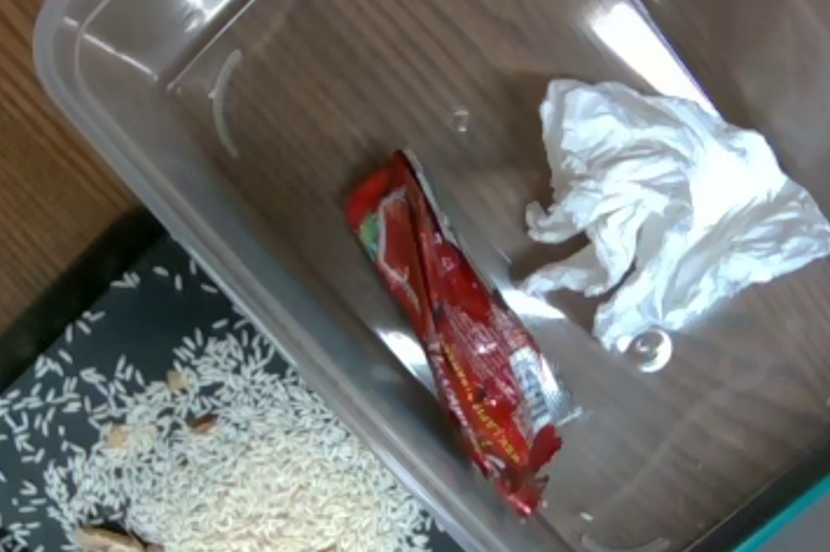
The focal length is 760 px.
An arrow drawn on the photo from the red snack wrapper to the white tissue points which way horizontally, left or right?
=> Right
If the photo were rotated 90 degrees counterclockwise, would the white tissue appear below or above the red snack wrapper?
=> Above
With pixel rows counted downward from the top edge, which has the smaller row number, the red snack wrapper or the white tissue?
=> The white tissue
